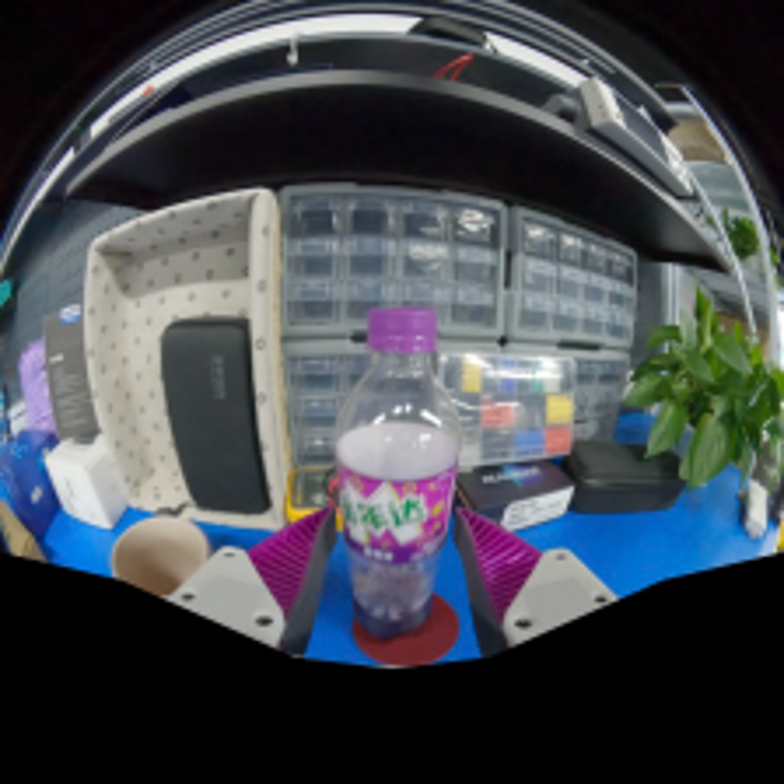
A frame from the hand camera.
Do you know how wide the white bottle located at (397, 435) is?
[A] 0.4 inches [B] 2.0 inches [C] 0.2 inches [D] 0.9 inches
B
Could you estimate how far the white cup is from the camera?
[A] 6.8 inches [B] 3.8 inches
A
